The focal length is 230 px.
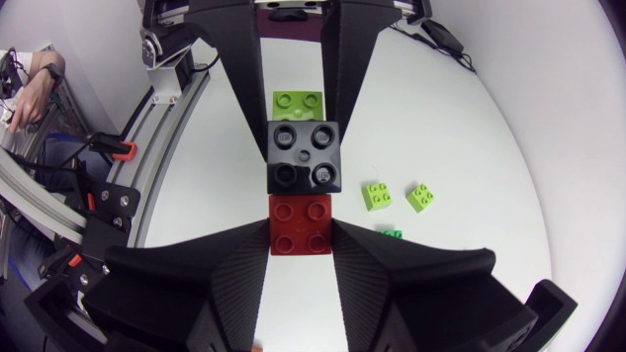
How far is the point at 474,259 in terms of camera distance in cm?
4.1

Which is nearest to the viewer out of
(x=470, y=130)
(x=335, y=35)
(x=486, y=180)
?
(x=335, y=35)

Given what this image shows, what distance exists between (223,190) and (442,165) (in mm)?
375

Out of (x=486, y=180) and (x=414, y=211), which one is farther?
(x=486, y=180)

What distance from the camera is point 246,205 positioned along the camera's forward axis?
28.1cm

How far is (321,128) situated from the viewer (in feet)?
0.31

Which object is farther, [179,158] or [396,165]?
[396,165]

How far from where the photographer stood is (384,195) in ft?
0.97

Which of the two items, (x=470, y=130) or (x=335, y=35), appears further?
(x=470, y=130)

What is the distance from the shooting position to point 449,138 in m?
0.41

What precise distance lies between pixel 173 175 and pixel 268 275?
0.19m

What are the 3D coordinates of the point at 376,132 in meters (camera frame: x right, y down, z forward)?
(0.112, -0.077, 0.381)

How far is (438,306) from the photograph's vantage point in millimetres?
33

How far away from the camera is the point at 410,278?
0.127 feet

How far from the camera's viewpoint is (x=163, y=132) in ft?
0.88

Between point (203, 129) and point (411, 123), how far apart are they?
38.7 cm

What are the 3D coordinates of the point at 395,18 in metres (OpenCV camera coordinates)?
(0.039, -0.072, 0.080)

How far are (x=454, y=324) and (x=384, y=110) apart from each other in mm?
434

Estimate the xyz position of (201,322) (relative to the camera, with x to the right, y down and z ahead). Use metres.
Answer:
(-0.020, 0.028, 0.031)

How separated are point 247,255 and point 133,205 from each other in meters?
0.24

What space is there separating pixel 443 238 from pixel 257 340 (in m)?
0.29

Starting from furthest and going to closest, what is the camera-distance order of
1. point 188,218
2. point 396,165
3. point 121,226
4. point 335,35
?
point 396,165 > point 188,218 > point 121,226 > point 335,35

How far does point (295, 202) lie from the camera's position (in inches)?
4.21
